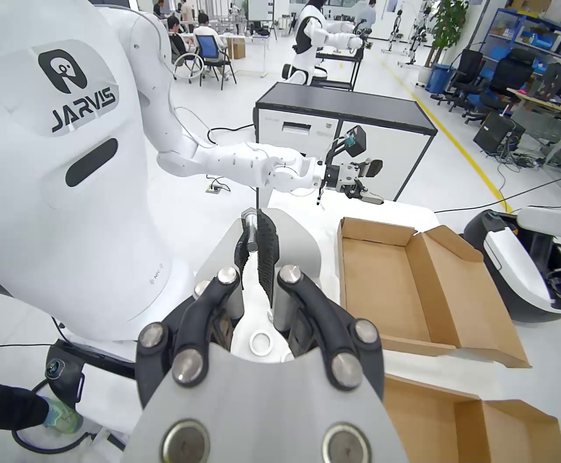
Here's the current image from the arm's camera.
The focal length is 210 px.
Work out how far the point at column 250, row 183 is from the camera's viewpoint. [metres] The point at column 250, row 183 appears at a camera distance of 0.55 m.
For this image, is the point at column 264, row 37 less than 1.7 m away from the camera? no
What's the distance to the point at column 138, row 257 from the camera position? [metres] The point at column 138, row 257 has a depth from the camera of 0.32 m.
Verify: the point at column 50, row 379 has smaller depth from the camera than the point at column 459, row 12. yes
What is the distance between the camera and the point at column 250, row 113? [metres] The point at column 250, row 113 sits 2.69 m from the camera.
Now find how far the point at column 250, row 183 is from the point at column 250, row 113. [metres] A string stretched from the point at column 250, row 113 to the point at column 250, row 183 would measure 2.52 m.
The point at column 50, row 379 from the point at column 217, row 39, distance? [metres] distance from the point at column 50, row 379 to the point at column 217, row 39 is roughly 3.92 m
